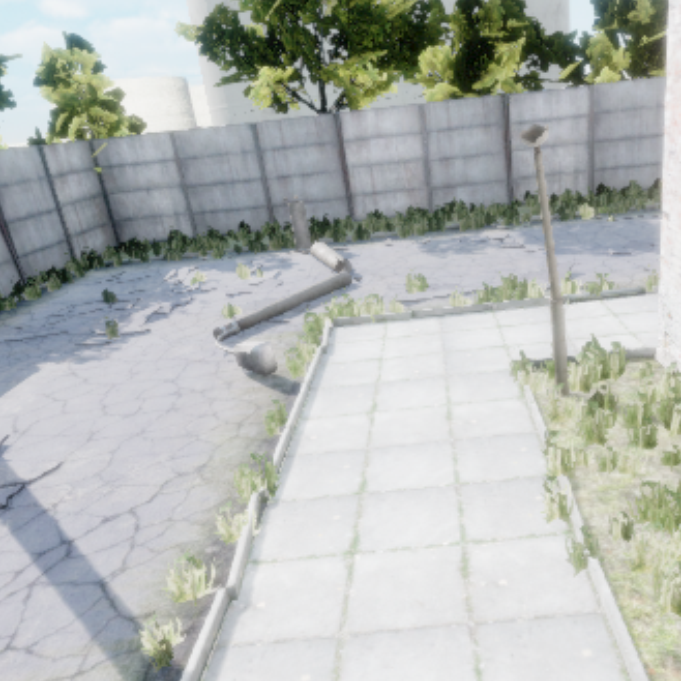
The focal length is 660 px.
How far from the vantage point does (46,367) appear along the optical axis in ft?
42.1

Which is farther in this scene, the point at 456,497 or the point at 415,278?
the point at 415,278

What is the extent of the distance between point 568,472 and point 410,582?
1.97 metres

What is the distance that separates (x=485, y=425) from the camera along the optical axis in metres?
7.85

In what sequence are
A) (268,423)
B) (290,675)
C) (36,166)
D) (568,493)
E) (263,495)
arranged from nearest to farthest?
1. (290,675)
2. (568,493)
3. (263,495)
4. (268,423)
5. (36,166)

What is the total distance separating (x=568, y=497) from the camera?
19.3 feet

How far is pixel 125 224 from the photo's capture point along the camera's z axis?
25.8 meters

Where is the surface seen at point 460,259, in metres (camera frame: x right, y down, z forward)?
(3.11, -1.99, 16.58)

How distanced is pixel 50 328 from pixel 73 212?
29.2 feet

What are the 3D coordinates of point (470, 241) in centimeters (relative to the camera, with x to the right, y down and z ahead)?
(379, -276, 1863)

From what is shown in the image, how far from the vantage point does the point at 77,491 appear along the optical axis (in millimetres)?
7975

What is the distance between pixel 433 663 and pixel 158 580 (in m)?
2.74

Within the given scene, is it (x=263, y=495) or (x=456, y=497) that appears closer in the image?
(x=456, y=497)

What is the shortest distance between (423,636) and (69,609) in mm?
3119

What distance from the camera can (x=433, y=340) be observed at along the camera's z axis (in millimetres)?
11089

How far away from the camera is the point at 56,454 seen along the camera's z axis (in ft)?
29.7

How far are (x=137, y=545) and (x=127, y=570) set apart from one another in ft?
1.27

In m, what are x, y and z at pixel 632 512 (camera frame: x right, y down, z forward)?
(2.61, 1.54, 5.52)

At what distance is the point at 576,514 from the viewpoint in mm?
5628

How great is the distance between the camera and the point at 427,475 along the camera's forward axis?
22.9ft

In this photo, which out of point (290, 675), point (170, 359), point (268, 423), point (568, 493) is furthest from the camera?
point (170, 359)

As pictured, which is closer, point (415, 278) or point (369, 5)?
point (415, 278)

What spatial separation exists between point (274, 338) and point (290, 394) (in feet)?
9.43
